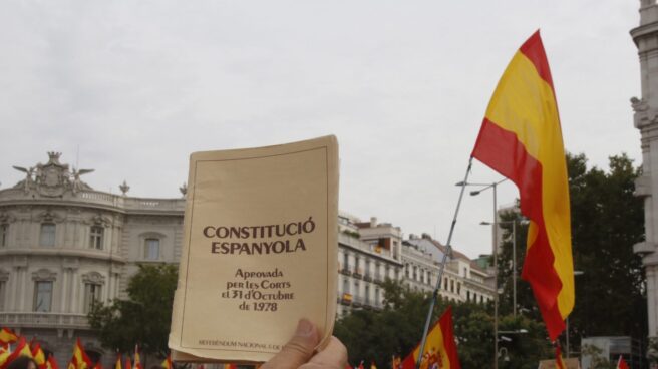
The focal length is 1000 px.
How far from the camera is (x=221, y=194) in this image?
4621 millimetres

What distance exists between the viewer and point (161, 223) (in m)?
61.7

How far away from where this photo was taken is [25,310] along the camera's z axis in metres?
58.5

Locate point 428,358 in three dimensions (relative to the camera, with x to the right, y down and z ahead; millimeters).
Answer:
(1605, 2798, 16031)

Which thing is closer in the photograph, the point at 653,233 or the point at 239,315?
the point at 239,315

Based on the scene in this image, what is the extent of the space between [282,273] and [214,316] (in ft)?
1.26

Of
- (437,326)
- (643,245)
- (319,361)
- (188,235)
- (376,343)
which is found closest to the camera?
(319,361)

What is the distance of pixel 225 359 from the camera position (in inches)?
172

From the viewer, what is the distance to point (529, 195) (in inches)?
286

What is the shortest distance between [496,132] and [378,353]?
1960 inches

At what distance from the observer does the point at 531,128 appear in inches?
291

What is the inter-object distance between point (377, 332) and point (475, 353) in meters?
18.1

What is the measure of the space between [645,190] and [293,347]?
32.4 meters

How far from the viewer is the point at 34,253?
58594 millimetres

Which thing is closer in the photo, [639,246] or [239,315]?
[239,315]

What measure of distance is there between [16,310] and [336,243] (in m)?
57.6

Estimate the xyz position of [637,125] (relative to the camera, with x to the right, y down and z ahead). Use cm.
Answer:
(1083, -206, 3500)

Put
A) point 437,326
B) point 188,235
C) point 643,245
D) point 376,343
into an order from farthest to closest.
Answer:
1. point 376,343
2. point 643,245
3. point 437,326
4. point 188,235

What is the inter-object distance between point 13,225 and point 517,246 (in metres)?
29.5

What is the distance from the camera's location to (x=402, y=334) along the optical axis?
56.6 metres

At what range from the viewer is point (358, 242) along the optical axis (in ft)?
250

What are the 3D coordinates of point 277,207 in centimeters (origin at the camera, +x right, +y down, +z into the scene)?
(-23, 10, 445)
